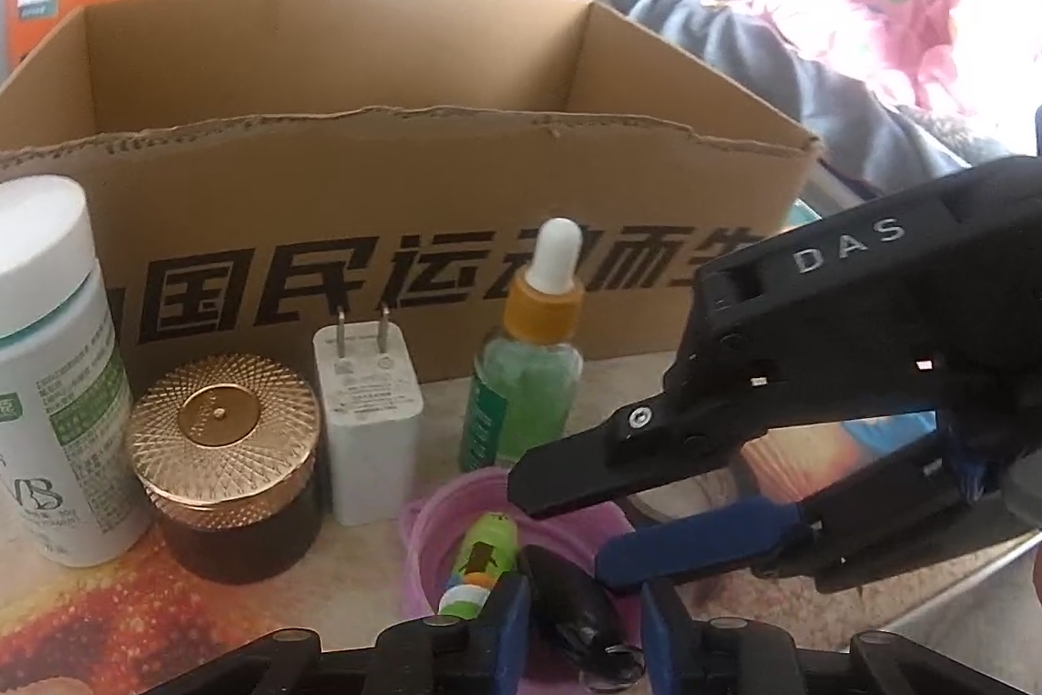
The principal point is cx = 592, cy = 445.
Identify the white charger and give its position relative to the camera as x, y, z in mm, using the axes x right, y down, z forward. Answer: (-58, -11, 175)
